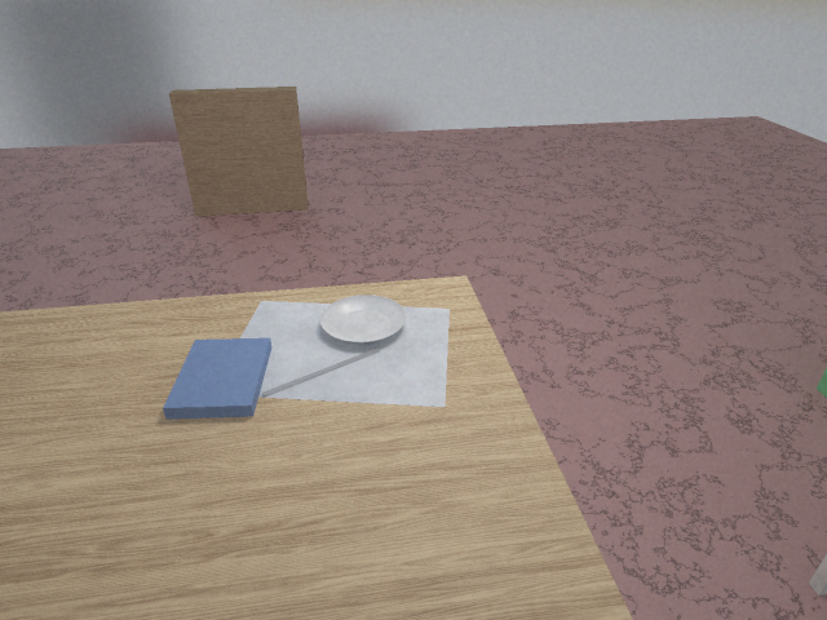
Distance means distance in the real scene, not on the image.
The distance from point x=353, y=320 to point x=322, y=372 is 195 millimeters.
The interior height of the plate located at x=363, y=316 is 20 millimeters.
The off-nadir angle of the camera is 57°.
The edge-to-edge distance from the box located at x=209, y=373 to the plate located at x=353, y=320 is 113 millimeters.
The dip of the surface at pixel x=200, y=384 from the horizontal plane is 0°.
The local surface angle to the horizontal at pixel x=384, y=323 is 2°.
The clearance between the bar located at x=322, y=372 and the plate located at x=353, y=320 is 15 millimeters.
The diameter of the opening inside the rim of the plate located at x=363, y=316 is 190 millimeters.
